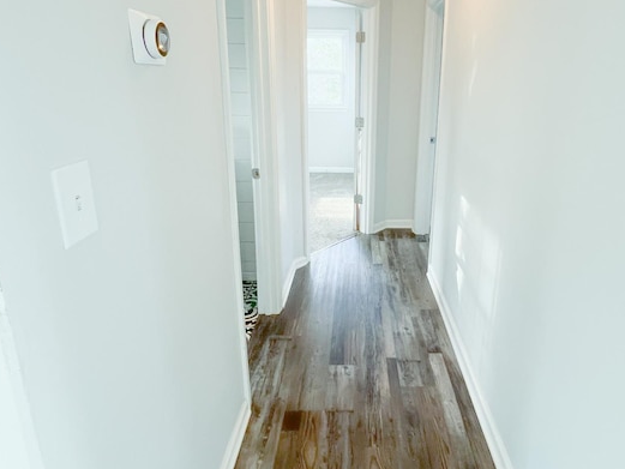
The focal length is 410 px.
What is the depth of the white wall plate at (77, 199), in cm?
69.2
